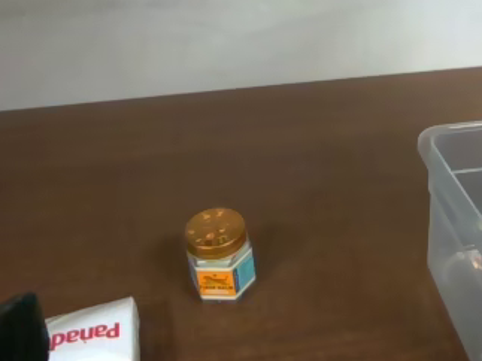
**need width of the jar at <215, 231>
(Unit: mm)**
It measures about 39 millimetres.

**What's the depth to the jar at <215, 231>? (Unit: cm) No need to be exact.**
Its depth is about 30 centimetres.

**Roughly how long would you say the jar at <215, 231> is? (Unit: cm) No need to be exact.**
6 centimetres end to end.

